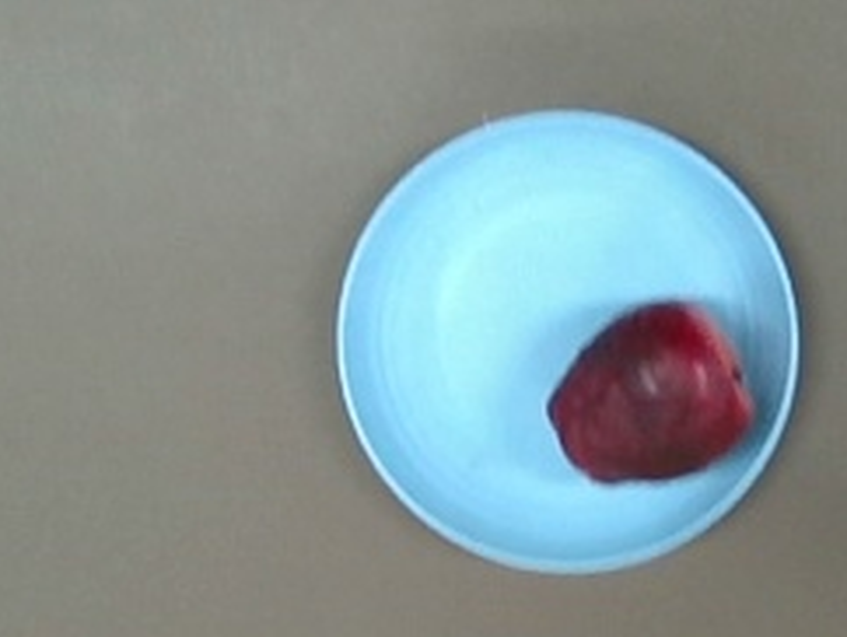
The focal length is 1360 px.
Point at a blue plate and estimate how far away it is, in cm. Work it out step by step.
Position in the image: (540, 225)
Edge pixels: (568, 113), (568, 572)
Size in the image = 572 − 113 = 459 px
True size ≈ 20.0 cm
Depth = focal length × true size ÷ size in the image = 1360 × 20.0 ÷ 459 = 59.3 cm
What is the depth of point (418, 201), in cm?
59.0
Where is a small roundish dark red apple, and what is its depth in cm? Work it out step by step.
Position in the image: (649, 404)
Edge pixels: (584, 472), (723, 333)
Size in the image = √((723 − 584)² + (472 − 333)²) = 197 px
True size ≈ 8.0 cm
Depth = focal length × true size ÷ size in the image = 1360 × 8.0 ÷ 197 = 55.2 cm
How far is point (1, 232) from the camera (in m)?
0.63
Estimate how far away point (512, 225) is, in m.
0.60
